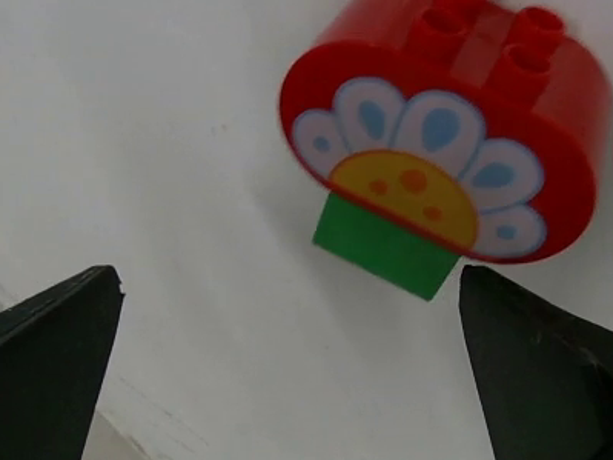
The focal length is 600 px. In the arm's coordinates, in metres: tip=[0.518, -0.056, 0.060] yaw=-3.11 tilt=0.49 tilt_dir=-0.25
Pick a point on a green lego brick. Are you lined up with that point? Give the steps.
Green lego brick: at (357, 236)
Going straight down, the gripper lands at: (347, 191)
Gap right in the image ~ 0.017 m
Gap up in the image ~ 0.020 m, after correcting for the viewing angle (in raw pixels, the point is below the landing spot)
Image right, in the arm's axes = (cos(yaw), sin(yaw)) = (cos(-3.11), sin(-3.11)) = (-1.000, -0.032)
Image up, in the arm's axes = (-sin(yaw), cos(yaw)) = (0.032, -1.000)
Move = gap right * image right + gap up * image up = 0.017 * (-1.000, -0.032) + 0.020 * (0.032, -1.000) = (-0.016, -0.021) m
Goal = tip + move = (0.518, -0.056) + (-0.016, -0.021) = (0.502, -0.077) m
Length of the move = sqrt((-0.016)**2 + (-0.021)**2) = 0.026 m
Lined up (within 0.02 m)? 0.026 >= 0.02, so no
